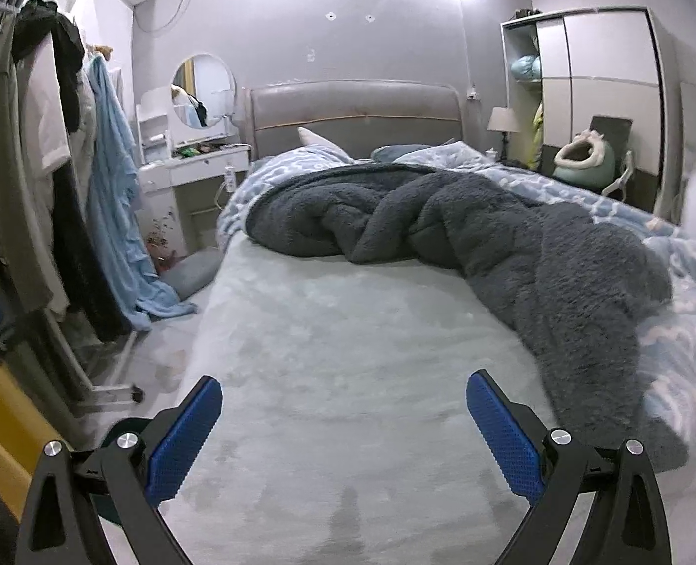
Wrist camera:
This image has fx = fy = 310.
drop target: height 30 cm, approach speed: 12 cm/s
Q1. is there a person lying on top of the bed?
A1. no, nobody is lying on it.

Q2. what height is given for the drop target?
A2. 30 cm

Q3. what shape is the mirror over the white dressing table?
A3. it's round, or close to it.

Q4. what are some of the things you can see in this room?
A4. bed, blankets, hanging clothes, mirror, lamp, wardrobe

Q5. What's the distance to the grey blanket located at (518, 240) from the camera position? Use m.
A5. Its depth is about 0.376 m.

